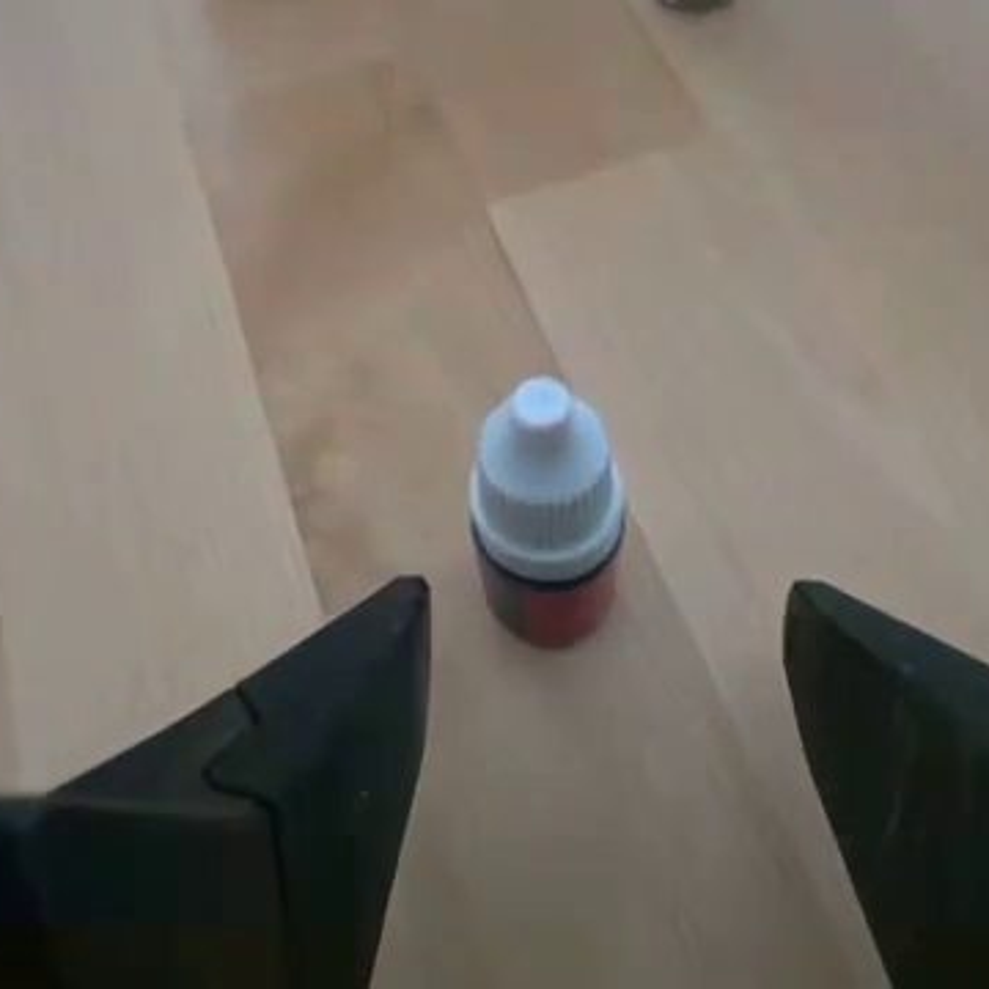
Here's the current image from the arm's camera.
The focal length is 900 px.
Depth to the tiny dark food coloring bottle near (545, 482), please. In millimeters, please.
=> 94 millimeters
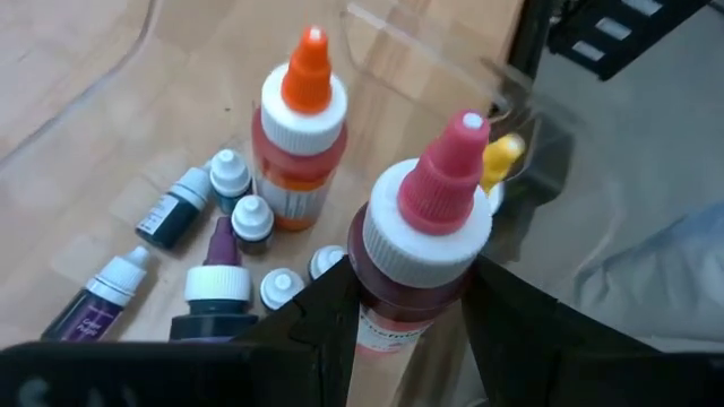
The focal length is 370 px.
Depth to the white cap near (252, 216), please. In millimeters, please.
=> 150 millimeters
